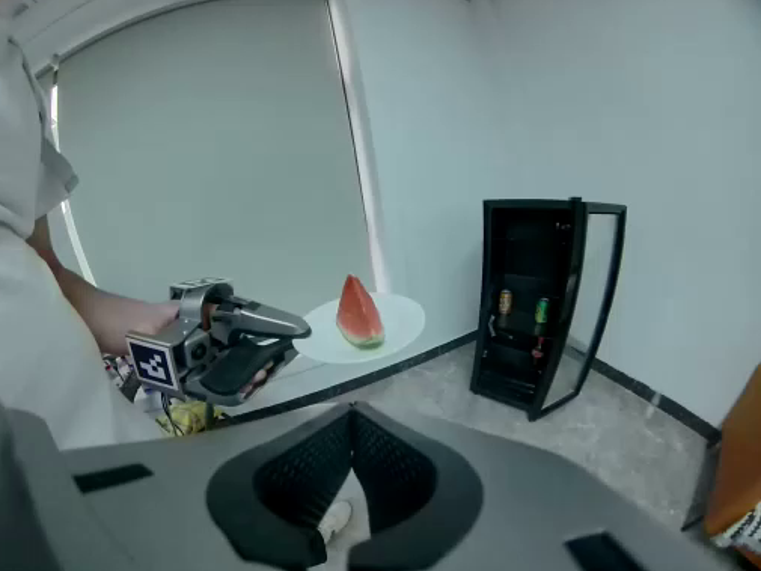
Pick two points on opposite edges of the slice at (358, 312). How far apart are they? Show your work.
True size ~ 4.4 cm
Edge pixels: (336, 324), (375, 304)
Size in the image = sqrt((375 - 336)**2 + (324 - 304)**2) = 44 px
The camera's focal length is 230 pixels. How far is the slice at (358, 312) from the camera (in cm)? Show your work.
Distance from the camera = focal length * true size / size in the image = 230 * 4.4 / 44 = 23.0 cm
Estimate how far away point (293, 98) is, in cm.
91.6
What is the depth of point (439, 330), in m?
1.501
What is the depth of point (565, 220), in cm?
67.4
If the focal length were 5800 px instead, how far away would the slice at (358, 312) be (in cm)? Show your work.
Distance from the camera = focal length * true size / size in the image = 5800 * 4.4 / 44 = 580.0 cm
